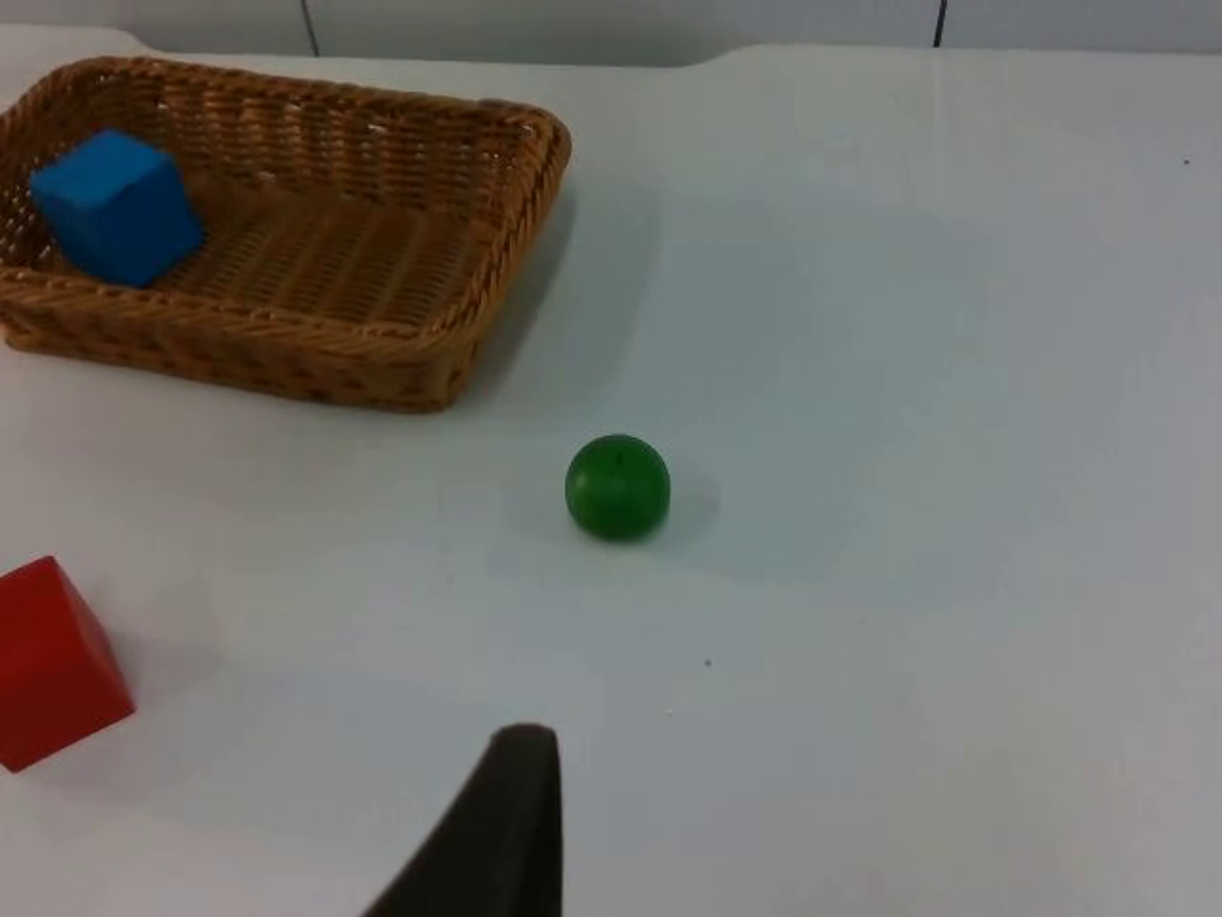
- Can you estimate how wide the blue cube at pixel (117, 205) actually is, in centimetres?
= 6.8
- Can you tell whether the green ball is broader than 10 centimetres? Answer yes or no.
= no
- Guess how far the green ball is from the lens. Use centimetres.
= 45.6
- Identify the one closer to the camera: the blue cube at pixel (117, 205) or the red cube at pixel (48, 660).
= red cube
